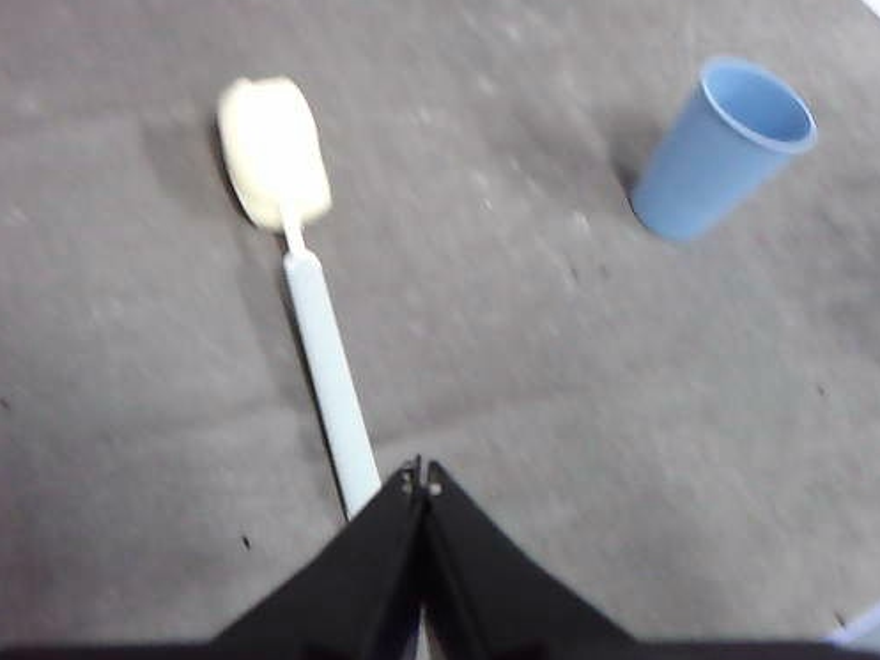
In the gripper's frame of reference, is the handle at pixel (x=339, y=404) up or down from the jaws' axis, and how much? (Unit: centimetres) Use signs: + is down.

10.3

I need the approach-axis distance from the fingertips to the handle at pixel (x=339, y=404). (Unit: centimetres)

24.4

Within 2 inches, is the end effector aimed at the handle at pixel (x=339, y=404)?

no

